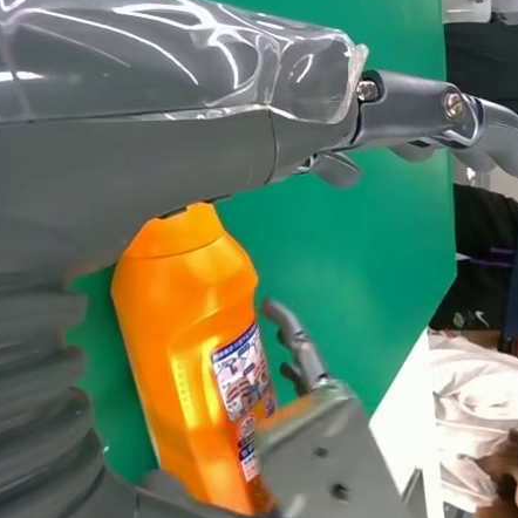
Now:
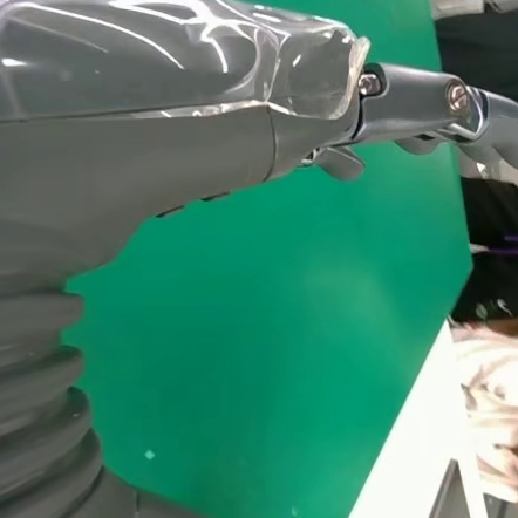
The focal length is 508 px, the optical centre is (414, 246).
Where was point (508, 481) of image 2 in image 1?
[468, 491]
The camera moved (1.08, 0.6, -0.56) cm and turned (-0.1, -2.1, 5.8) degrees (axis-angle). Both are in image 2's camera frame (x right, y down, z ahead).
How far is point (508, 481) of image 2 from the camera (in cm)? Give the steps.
Same point in image 1: (468, 491)
Lens distortion: small
With the camera's turn undone = (468, 491) rotated by (0.1, 2.1, -5.8) degrees = (511, 484)
Shift in x = 511 − 508 = 3 px, too small to triangulate
Estimated depth ≈ 107.3 cm
